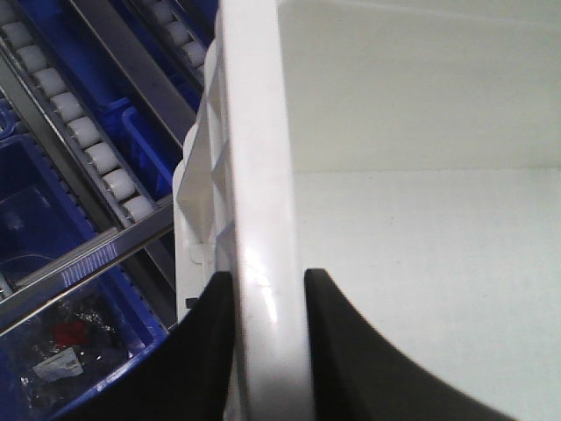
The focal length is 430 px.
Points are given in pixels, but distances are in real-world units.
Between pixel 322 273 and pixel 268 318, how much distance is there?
0.022 metres

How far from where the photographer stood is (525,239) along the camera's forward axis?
368mm

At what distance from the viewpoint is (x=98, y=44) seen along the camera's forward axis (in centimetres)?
46.2

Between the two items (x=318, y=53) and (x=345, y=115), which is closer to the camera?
(x=318, y=53)

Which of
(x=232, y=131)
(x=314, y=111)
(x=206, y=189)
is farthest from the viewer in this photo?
(x=206, y=189)

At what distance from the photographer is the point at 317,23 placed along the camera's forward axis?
6.44 inches

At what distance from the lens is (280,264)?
0.320ft

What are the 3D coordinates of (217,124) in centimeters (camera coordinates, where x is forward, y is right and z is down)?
(14.4, -1.8, -2.2)

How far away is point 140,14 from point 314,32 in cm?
40.2

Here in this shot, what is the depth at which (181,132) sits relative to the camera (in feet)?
1.430

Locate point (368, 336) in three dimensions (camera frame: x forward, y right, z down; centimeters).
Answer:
(8.0, 1.8, 2.6)

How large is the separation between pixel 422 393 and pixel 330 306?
1.20 inches

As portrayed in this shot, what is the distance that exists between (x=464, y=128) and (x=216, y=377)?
10.42 inches

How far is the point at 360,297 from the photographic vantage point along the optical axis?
313 mm

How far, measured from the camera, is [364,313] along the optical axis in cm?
33.0

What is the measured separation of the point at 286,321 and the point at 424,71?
0.149m

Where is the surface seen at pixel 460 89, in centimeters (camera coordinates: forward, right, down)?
(22.1, 9.5, -5.2)

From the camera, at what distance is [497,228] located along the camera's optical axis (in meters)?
0.364

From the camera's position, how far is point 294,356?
0.296 ft

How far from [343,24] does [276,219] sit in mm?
102

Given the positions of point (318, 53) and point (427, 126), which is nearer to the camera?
point (318, 53)

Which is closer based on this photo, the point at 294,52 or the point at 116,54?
the point at 294,52

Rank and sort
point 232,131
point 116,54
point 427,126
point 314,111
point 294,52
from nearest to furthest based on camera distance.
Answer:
point 232,131 < point 294,52 < point 314,111 < point 427,126 < point 116,54
